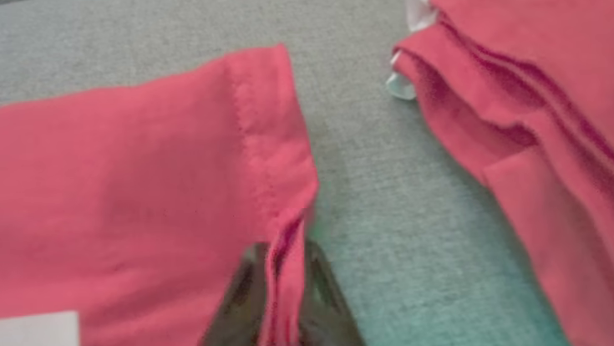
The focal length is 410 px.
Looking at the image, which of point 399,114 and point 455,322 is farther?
point 399,114

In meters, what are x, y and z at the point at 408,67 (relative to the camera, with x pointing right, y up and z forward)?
(0.028, 0.029, 0.120)

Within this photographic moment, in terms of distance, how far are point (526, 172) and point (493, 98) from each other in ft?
0.07

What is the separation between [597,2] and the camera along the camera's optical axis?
0.12 meters

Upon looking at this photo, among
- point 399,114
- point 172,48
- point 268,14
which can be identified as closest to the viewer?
point 399,114

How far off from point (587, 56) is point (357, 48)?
0.267ft

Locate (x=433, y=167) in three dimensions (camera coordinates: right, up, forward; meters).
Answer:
(0.036, 0.001, 0.121)

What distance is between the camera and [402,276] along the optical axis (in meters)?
0.10

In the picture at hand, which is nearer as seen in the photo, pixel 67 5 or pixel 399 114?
pixel 399 114

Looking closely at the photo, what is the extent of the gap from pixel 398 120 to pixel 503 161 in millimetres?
45

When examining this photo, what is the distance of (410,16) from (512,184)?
0.248 feet

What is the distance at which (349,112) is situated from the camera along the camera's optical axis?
135 millimetres

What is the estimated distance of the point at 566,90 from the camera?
0.09m

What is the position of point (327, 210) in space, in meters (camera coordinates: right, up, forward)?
(0.005, -0.010, 0.109)

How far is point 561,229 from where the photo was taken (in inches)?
3.36

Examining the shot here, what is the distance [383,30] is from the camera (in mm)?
172

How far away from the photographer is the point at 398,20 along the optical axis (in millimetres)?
179

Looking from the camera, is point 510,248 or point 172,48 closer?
point 510,248

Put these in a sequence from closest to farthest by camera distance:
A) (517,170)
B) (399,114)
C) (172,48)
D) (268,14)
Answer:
(517,170) → (399,114) → (172,48) → (268,14)

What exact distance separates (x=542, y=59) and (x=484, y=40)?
0.02m

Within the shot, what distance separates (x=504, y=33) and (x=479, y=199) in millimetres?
42

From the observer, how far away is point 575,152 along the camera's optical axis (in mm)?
84

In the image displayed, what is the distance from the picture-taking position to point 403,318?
0.09 metres
